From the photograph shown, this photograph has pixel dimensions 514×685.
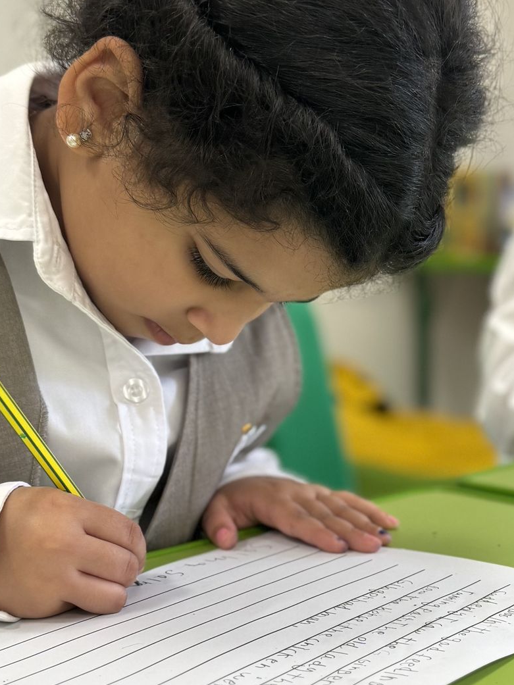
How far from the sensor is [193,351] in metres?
0.77

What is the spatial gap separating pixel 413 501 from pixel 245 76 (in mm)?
381

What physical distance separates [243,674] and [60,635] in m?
0.10

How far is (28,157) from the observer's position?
0.69 meters

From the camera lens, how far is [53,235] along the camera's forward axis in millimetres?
667

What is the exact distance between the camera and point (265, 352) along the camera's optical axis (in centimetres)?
84

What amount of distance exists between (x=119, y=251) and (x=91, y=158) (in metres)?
0.05

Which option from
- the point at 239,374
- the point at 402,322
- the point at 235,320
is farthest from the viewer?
the point at 402,322

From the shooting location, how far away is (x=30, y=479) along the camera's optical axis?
696 mm

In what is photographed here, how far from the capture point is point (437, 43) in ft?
1.86

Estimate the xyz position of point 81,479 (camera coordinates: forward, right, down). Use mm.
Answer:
(724, -106, 84)

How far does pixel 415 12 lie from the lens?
1.82ft

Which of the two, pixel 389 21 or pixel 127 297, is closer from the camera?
pixel 389 21

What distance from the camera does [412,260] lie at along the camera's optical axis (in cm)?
62

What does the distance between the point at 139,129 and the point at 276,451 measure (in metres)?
0.67

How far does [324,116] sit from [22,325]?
234mm

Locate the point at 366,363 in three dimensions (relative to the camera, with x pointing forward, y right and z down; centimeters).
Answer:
(273, 26, 5)

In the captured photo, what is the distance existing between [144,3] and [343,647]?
0.32 meters

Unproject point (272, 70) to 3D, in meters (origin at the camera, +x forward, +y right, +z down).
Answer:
(0.54, 0.01, -0.12)

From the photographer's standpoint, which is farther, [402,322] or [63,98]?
[402,322]

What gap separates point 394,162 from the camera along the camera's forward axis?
1.82 feet

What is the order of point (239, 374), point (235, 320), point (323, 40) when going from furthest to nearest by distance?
point (239, 374) → point (235, 320) → point (323, 40)
